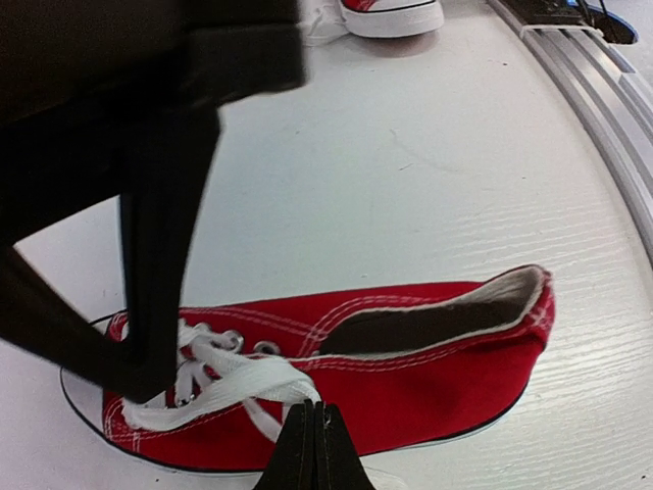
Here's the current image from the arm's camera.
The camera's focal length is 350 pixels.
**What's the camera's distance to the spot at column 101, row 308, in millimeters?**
Around 226mm.

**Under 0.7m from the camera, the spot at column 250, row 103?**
Yep.

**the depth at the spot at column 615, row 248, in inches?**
Around 5.9in.

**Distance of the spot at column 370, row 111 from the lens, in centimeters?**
Around 25.3cm.

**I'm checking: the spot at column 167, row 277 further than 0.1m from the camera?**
Nope.

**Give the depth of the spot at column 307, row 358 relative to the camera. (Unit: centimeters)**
Around 12.1cm.

